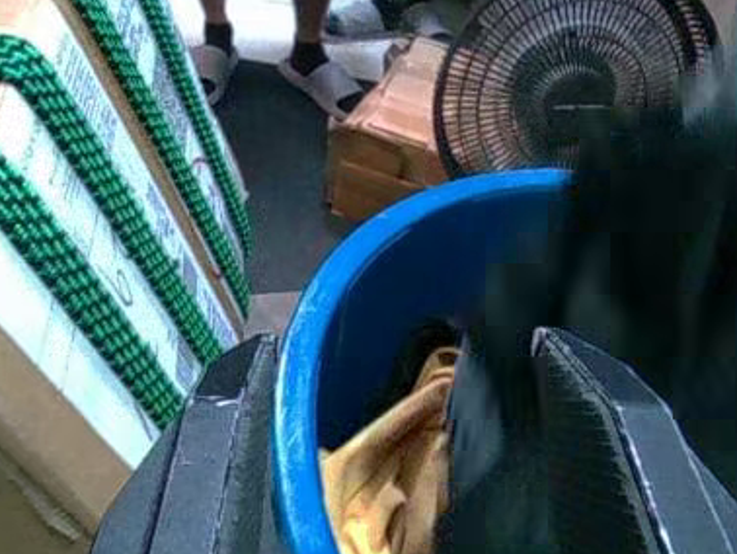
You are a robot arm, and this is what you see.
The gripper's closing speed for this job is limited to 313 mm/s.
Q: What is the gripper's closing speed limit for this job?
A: 313 mm/s
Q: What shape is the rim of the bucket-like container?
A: Round
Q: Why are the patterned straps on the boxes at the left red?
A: The straps on those boxes are not red; they are green with a dark pattern.
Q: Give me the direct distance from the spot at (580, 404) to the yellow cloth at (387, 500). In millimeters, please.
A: 242 millimetres.
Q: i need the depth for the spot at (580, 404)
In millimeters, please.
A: 94 millimetres.
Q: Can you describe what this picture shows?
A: A gripper's two dark jaws straddle the rim of a container with cloth inside, with strapped boxes on the left and a fan, a cardboard box and a person's feet in the background.
